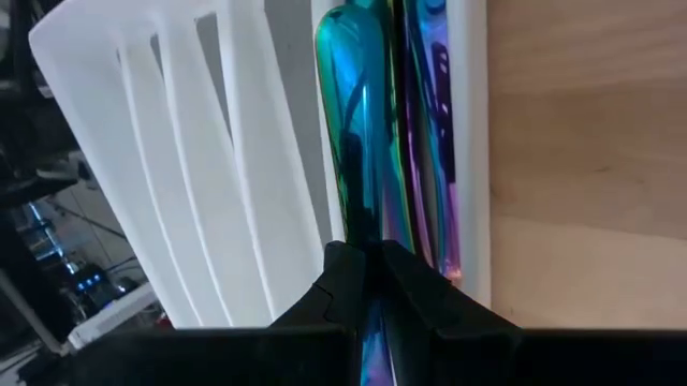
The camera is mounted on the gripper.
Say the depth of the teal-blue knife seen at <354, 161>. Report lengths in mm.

98 millimetres

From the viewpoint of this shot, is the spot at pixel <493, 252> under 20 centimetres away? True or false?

true

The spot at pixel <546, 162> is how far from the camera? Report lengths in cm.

11.6 centimetres

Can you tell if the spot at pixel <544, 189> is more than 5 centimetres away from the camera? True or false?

true

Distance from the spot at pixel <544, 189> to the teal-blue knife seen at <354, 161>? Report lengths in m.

0.071 metres

